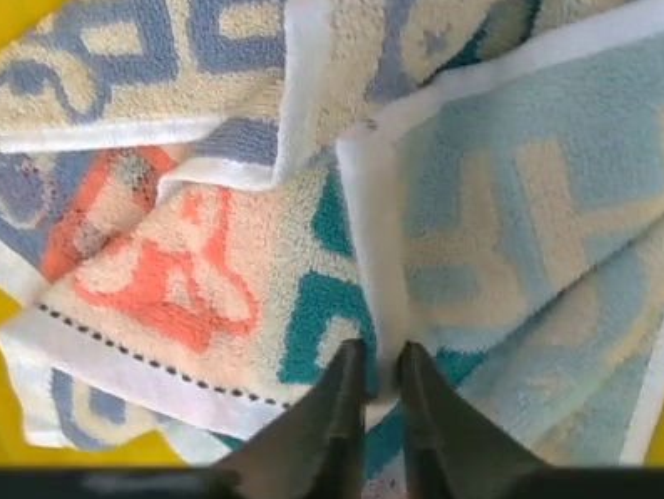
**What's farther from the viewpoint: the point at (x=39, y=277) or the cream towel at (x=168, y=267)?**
point at (x=39, y=277)

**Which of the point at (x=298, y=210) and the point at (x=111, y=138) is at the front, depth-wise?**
point at (x=298, y=210)

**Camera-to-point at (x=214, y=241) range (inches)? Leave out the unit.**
6.7

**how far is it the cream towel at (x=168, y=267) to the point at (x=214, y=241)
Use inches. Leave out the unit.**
0.7

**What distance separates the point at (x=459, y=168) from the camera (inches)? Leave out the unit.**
5.5

